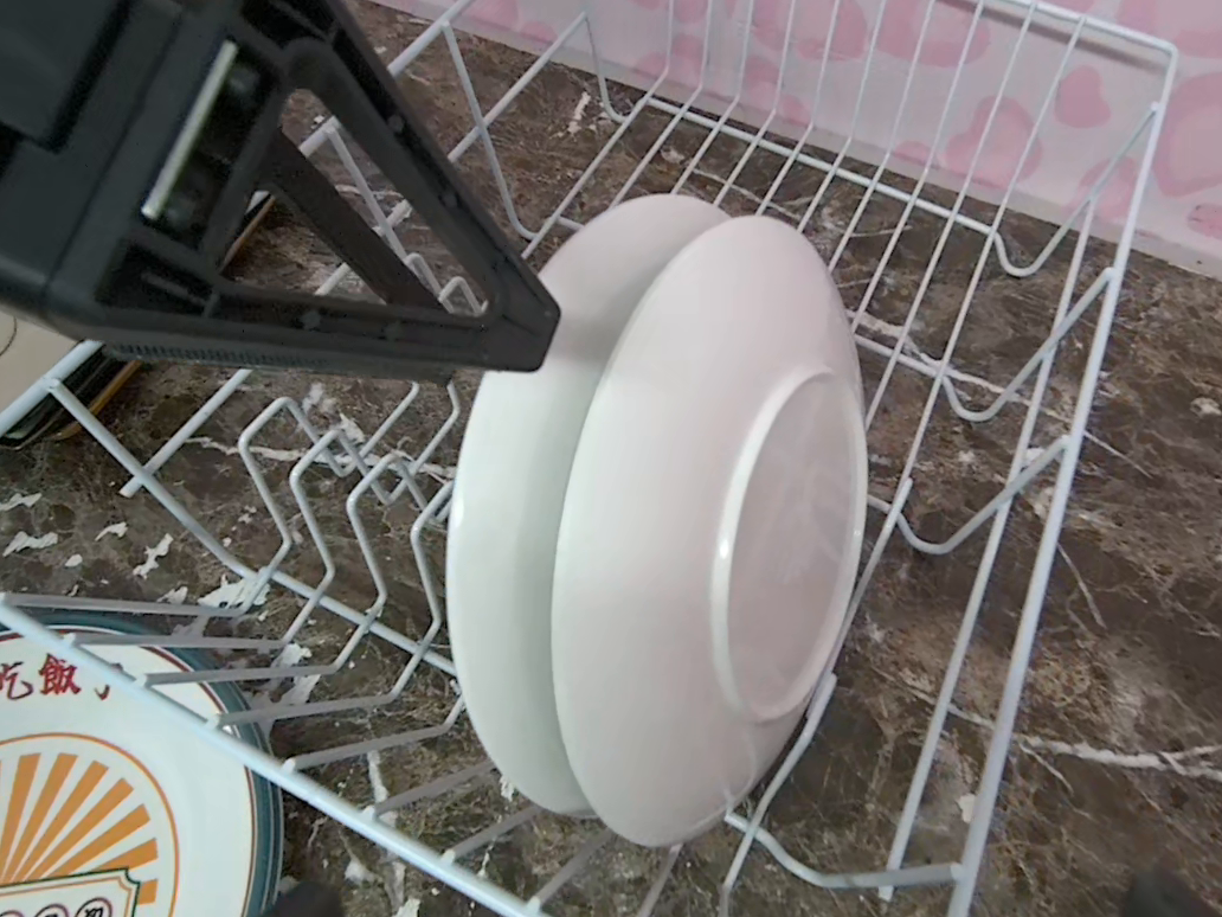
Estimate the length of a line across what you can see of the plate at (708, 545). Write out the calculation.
Physical span ≈ 18.3 cm
Opposite edges: (666, 843), (755, 218)
Span in the image = √((755 − 666)² + (843 − 218)²) = 631 px
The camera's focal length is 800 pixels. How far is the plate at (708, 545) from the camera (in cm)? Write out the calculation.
Depth = focal length × physical span ÷ span in the image = 800 × 18.3 ÷ 631 = 23.2 cm
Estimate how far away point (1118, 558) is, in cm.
39.1
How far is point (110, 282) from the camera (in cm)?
11.3
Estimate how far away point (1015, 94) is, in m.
0.491
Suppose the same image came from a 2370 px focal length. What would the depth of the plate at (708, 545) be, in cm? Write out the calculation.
Depth = focal length × physical span ÷ span in the image = 2370 × 18.3 ÷ 631 = 68.7 cm
